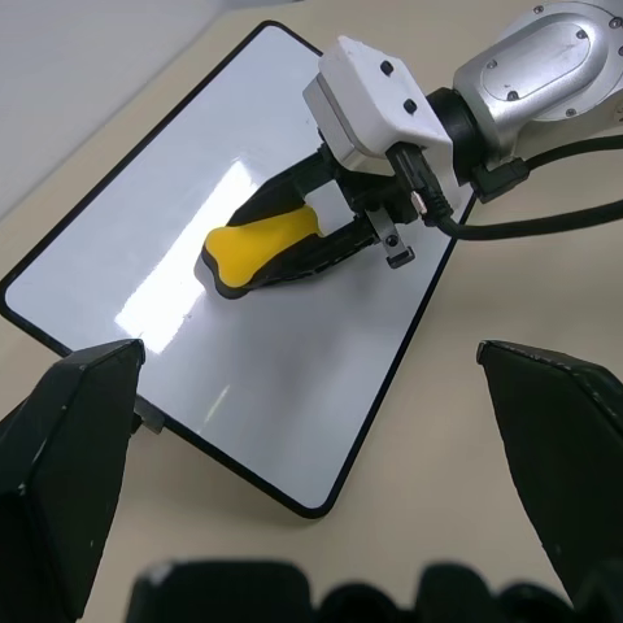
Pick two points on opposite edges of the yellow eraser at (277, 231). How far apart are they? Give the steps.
True size: about 5.4 cm
Opposite edges: (217, 263), (315, 212)
Size in pixels = sqrt((315 - 217)^2 + (263 - 212)^2) = 110 px
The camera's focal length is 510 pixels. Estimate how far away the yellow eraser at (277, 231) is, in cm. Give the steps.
Distance from the camera = focal length * true size / size in pixels = 510 * 5.4 / 110 = 25.0 cm
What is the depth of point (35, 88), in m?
0.413
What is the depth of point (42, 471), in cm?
6.1
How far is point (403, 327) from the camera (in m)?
0.298
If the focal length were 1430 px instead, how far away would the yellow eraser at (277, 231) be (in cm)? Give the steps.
Distance from the camera = focal length * true size / size in pixels = 1430 * 5.4 / 110 = 70.2 cm
